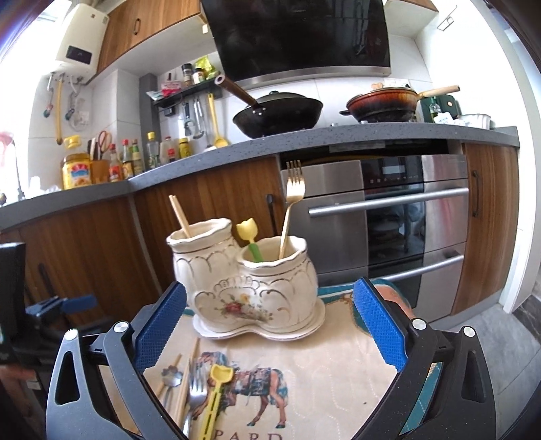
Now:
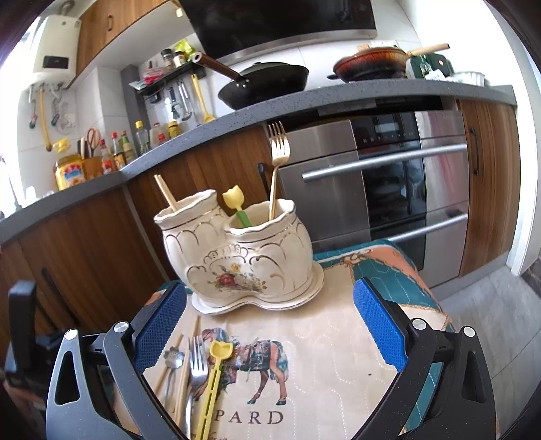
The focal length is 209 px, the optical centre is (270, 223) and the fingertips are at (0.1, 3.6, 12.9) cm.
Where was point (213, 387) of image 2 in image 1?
[213, 408]
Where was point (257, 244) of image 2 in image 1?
[270, 278]
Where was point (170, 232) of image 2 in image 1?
[183, 256]
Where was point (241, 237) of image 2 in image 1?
[255, 270]
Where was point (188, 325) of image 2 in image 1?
[187, 346]
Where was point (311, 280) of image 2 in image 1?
[313, 314]
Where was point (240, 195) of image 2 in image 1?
[254, 228]
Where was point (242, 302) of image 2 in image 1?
[245, 329]
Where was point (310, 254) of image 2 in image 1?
[316, 290]
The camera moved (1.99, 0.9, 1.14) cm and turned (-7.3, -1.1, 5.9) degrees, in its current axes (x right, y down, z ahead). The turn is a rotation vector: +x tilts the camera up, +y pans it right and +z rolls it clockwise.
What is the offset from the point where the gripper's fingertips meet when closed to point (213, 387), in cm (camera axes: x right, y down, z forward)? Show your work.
In image 1: (213, 408)
Lens distortion: too large to triangulate
Depth: about 15.0 cm
Right of the camera: about -5.5 cm
Down from the camera: about 15.8 cm
From the fingertips = (right, down, depth) - fingertips = (-5.5, 15.8, 15.0) - (0.1, 3.6, 12.9) = (-5.6, 12.2, 2.1) cm
Between the fingers? no
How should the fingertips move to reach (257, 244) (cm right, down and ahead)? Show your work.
In image 1: (270, 278)
Lens distortion: small
Corrected for the turn = (270, 278) rotated by (7.3, 1.1, -5.9) degrees = (278, 250)
Shift in x = 278 - 257 = 21 px
Pixels from centre = 278 - 270 = 8 px
Depth = (focal length * move right - pixels from centre * move ahead) / shift = (209 * 1.99 - 8 * 1.14) / 21 = (415.91 - 9.12) / 21 = 406.79 / 21 = 19.4 cm
Right of the camera = (x - centre x) * depth / focal length = (257 - 270) * 19.4 / 209 = -1.2 cm
Down from the camera = (y - centre y) * depth / focal length = (244 - 223) * 19.4 / 209 = 1.9 cm
From the fingertips = (right, down, depth) - fingertips = (-1.2, 1.9, 19.4) - (0.1, 3.6, 12.9) = (-1.3, -1.7, 6.5) cm
Between the fingers? no
